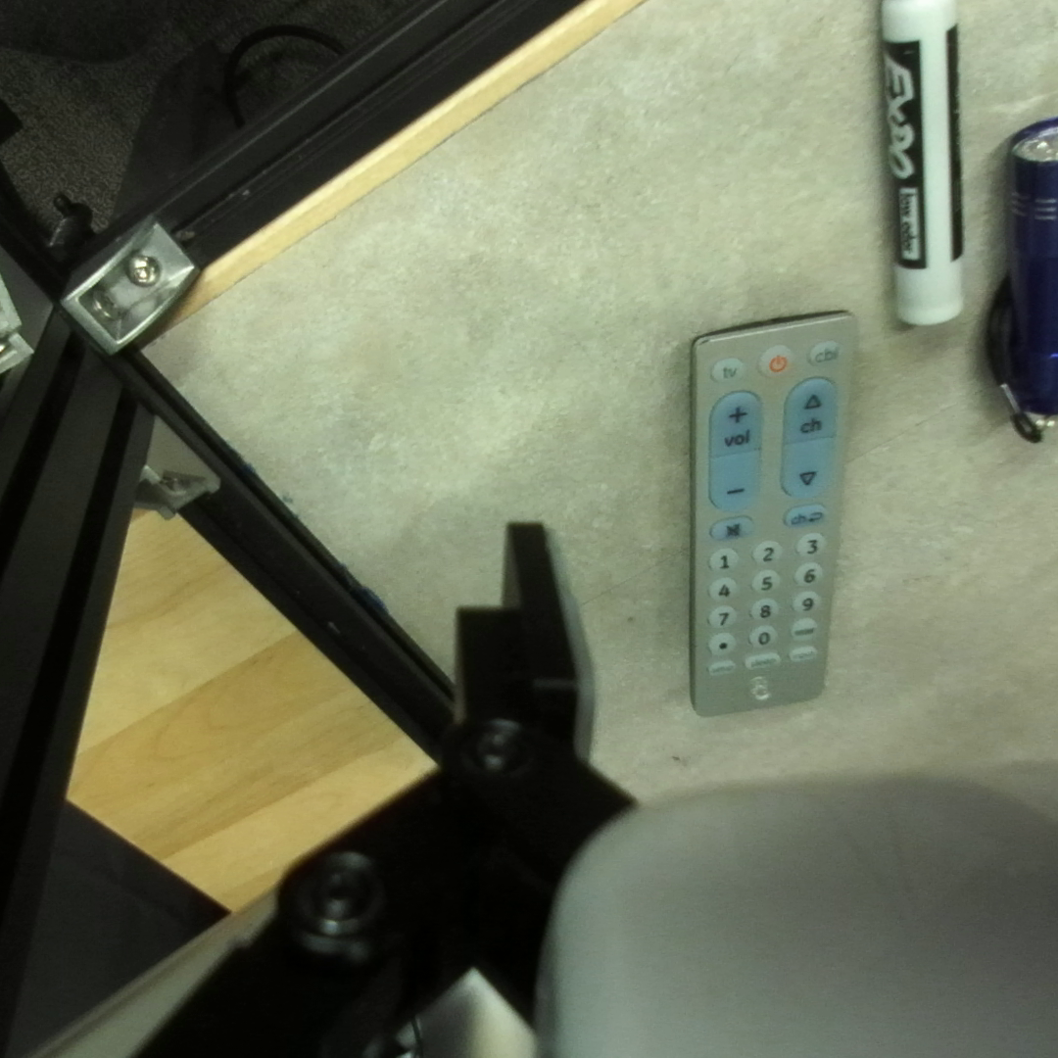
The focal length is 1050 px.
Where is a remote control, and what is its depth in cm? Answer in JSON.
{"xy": [770, 365], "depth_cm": 30.7}
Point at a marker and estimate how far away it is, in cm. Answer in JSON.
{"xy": [927, 112], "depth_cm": 26.9}
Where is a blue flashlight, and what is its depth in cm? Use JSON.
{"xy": [1044, 317], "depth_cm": 30.6}
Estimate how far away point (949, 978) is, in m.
0.066
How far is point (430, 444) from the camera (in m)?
0.335
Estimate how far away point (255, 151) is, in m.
0.281
